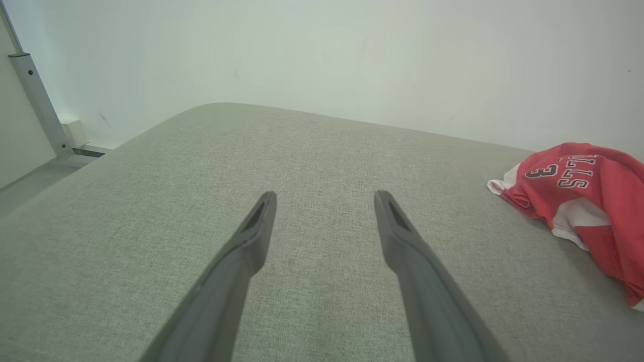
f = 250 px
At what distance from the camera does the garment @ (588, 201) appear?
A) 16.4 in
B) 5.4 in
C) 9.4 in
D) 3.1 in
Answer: C) 9.4 in
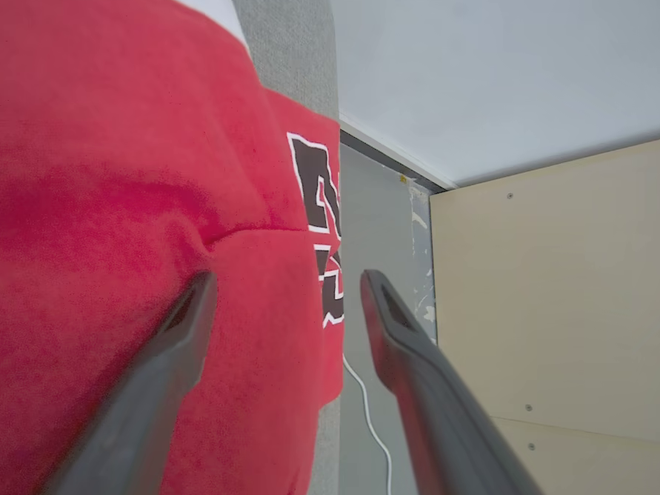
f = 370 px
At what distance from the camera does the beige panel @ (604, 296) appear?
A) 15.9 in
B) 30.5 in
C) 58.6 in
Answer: B) 30.5 in
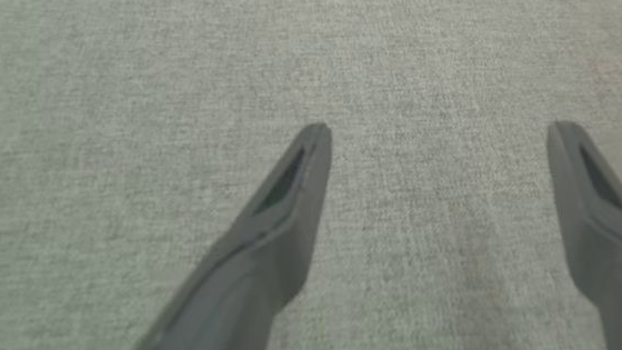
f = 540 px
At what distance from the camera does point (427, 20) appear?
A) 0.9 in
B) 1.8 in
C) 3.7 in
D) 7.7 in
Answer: D) 7.7 in
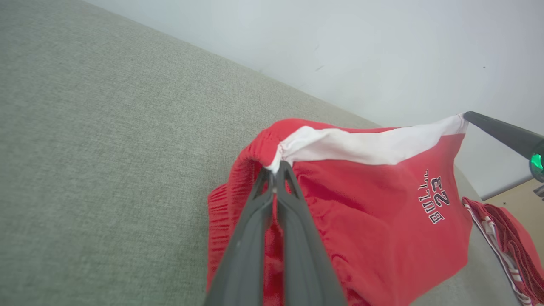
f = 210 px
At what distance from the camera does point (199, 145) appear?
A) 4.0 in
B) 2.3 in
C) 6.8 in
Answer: C) 6.8 in
